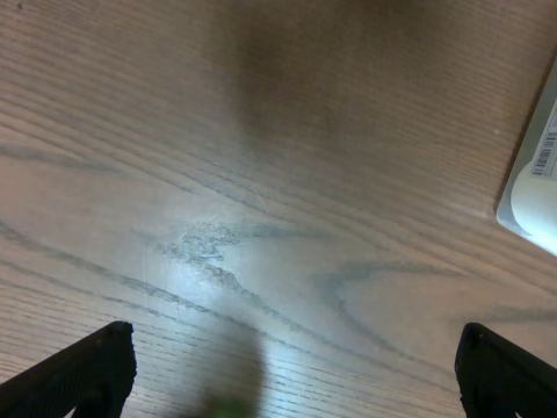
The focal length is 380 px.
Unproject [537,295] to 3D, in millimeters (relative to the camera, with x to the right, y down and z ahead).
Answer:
(189, 63, 267)

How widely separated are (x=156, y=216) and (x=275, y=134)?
0.09 meters

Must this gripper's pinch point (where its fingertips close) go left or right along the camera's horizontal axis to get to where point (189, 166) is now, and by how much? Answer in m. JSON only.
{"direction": "left", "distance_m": 0.058}

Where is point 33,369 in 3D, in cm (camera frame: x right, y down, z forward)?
(-4.5, 2.9, 6.9)

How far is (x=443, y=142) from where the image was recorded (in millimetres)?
243

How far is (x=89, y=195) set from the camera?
243mm

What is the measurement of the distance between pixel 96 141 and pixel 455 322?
0.27m

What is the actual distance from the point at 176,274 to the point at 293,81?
0.15 m

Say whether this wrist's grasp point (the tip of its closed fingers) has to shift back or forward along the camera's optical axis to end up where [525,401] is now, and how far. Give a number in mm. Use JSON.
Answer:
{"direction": "back", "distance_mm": 30}

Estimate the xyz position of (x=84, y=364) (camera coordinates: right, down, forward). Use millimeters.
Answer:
(-39, 31, 76)

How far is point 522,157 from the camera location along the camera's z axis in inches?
9.25

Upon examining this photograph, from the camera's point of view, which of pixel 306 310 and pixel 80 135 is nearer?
pixel 80 135

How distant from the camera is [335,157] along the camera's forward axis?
0.24 metres

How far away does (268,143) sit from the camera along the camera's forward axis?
0.786ft

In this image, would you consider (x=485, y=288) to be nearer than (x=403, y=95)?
No

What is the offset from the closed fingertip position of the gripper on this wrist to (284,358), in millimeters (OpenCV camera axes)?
(3, 73, 175)

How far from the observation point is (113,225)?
24.8 cm

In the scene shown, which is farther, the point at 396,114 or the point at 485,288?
the point at 485,288

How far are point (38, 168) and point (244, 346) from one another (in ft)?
0.58

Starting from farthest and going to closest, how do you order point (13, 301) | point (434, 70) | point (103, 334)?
1. point (13, 301)
2. point (434, 70)
3. point (103, 334)

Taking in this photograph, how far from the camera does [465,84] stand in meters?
0.24

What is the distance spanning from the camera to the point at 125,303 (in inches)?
10.19

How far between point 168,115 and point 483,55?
0.20m

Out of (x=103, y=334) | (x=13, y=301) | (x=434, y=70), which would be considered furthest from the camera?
(x=13, y=301)

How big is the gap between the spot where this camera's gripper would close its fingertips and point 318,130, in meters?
0.17

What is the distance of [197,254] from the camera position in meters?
0.25
